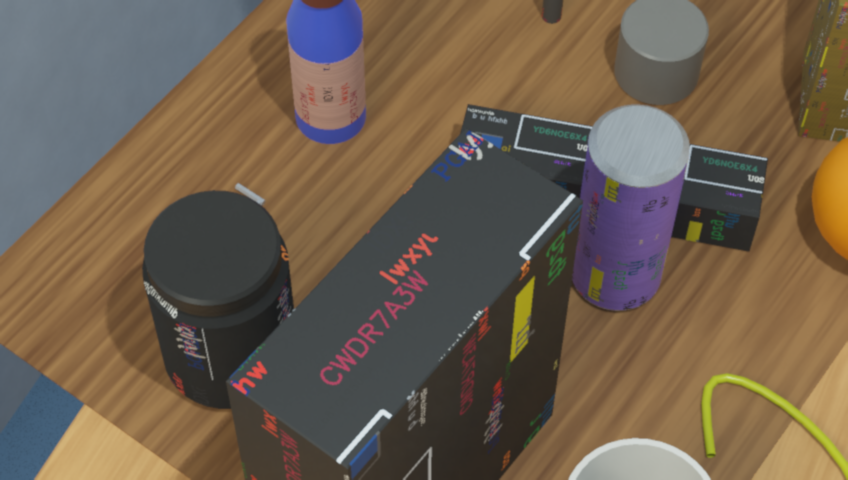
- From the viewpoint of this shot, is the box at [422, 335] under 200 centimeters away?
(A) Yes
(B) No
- (A)
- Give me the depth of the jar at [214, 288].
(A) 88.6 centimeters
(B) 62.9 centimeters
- (A)
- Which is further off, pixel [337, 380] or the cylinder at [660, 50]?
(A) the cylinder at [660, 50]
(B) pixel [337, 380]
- (A)
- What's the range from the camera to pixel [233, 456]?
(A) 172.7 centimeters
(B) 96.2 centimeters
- (B)
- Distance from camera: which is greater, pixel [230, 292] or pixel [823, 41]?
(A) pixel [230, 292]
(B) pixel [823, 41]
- (B)
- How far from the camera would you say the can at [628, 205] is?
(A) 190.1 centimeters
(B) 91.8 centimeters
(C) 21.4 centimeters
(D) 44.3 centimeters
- (B)
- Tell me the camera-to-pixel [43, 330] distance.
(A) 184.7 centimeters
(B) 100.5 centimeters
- (B)
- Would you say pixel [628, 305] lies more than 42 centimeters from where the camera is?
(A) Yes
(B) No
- (A)
